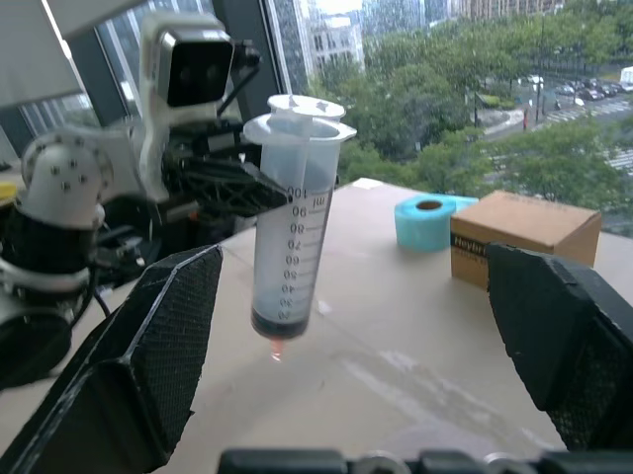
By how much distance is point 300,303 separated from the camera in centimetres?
25.7

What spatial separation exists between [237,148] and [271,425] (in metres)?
0.258

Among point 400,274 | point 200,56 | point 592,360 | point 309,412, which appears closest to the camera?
point 592,360

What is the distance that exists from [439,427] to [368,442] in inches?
2.41

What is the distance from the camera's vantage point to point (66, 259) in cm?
29.5

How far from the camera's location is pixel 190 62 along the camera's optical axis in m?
0.213

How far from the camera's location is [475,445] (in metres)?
0.303

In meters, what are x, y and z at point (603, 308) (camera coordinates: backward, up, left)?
(-0.064, -0.012, -0.049)

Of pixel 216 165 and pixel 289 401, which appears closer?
pixel 216 165

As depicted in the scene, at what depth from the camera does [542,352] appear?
7.5cm

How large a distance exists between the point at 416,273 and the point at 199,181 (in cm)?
37.6

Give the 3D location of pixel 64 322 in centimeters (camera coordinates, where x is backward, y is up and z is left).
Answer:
(-31.0, -6.8, 19.7)

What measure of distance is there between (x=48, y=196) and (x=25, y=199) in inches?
0.68

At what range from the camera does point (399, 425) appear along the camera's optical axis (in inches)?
13.16

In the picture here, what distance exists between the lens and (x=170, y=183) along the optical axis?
0.236 meters

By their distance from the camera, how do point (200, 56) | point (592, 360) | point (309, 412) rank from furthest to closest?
point (309, 412)
point (200, 56)
point (592, 360)

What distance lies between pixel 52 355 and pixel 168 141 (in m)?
0.205

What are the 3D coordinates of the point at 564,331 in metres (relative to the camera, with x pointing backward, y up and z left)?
(-0.069, -0.017, -0.046)

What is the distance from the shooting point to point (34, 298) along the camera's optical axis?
0.961 feet

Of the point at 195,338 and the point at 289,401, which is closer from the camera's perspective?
the point at 195,338

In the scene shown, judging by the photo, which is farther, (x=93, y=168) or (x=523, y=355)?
(x=93, y=168)

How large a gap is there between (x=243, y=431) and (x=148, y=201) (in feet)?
0.761

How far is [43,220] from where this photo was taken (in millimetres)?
270
